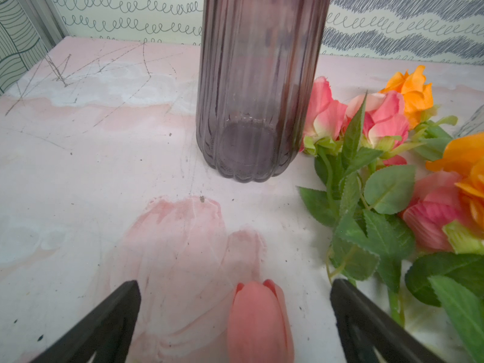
the pink tulip bud from fingertips, gripper axes: 1.2 centimeters to the right, then 2.4 centimeters down, then 0.2 centimeters forward.
